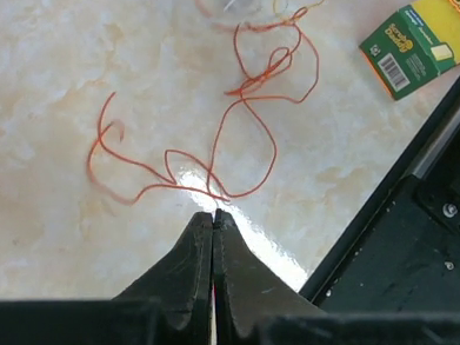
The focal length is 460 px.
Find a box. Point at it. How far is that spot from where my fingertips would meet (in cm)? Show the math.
Where the fingertips would meet: pixel (213, 223), depth ~ 14.9 cm
Box: pixel (454, 22), depth ~ 42.9 cm
Forward = object depth - fingertip depth = 42.9 - 14.9 = 28.0 cm
Right of the fingertips ~ 22.9 cm
Down from the fingertips ~ -15.2 cm
Straight-line distance = sqrt(forward**2 + right**2 + down**2) = sqrt(28.0**2 + 22.9**2 + (-15.2)**2) = 39.2 cm
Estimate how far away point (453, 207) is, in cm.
43.9
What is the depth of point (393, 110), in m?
0.47
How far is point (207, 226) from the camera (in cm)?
12.8
